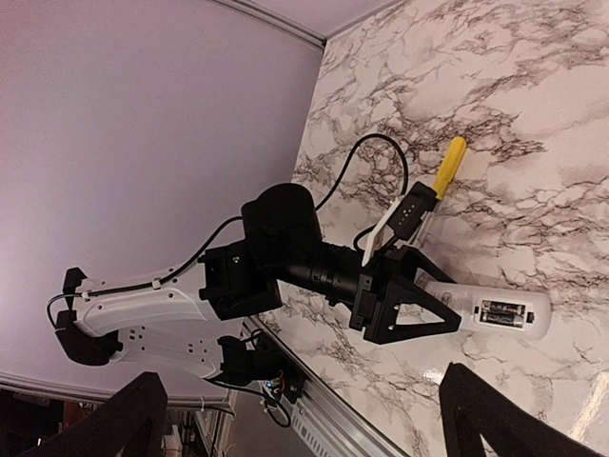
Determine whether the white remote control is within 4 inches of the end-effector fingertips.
No

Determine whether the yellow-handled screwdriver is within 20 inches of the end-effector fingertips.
Yes

